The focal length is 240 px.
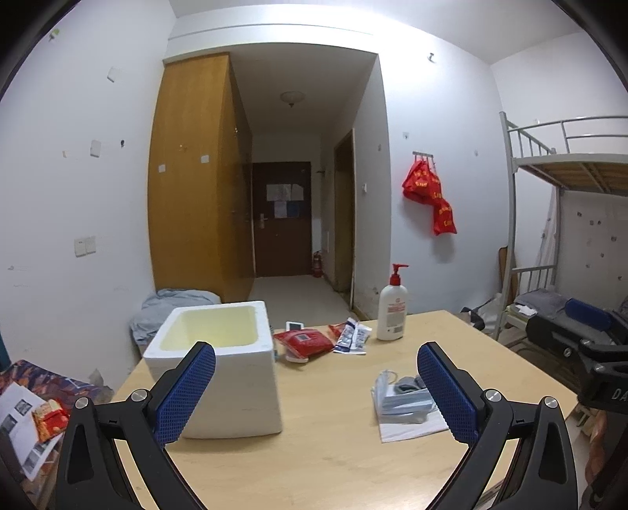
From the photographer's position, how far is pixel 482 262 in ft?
6.430

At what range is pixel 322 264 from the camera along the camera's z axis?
4.257m

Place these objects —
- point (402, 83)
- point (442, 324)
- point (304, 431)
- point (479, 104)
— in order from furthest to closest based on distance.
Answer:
point (479, 104), point (402, 83), point (442, 324), point (304, 431)

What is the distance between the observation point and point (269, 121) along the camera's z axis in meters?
3.106

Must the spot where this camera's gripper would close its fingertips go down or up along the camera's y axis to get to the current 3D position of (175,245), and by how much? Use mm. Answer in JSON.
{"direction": "up", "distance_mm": 243}

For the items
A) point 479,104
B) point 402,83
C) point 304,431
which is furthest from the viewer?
point 479,104

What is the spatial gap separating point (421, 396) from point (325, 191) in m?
3.723

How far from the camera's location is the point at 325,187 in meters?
3.782

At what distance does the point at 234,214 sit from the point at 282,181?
1994mm

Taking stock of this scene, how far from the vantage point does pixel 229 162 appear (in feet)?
6.438

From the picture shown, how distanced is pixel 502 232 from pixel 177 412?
109.72 inches

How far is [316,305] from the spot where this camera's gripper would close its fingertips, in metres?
2.826

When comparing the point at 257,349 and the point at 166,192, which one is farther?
the point at 166,192

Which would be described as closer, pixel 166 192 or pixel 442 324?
pixel 442 324

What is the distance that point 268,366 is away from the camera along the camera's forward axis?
0.279 meters

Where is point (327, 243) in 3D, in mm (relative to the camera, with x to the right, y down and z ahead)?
(195, -470, 3765)

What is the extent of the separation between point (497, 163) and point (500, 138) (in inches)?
13.34

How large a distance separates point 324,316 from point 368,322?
6.310 ft

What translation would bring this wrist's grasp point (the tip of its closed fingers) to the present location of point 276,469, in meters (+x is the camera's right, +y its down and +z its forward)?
(-0.052, 0.229, 0.112)

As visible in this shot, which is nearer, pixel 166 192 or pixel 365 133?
pixel 166 192

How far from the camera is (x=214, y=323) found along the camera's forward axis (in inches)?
16.03

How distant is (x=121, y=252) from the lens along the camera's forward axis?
114.9cm

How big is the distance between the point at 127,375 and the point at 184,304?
643mm

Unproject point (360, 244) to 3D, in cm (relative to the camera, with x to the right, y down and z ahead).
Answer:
(45.5, -29.2, 240.8)

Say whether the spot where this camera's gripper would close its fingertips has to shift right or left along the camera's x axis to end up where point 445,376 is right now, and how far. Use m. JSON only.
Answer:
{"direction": "right", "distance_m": 0.051}

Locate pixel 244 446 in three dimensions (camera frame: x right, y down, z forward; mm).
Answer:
(-106, 257, 281)

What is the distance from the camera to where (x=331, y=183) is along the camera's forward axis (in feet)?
10.906
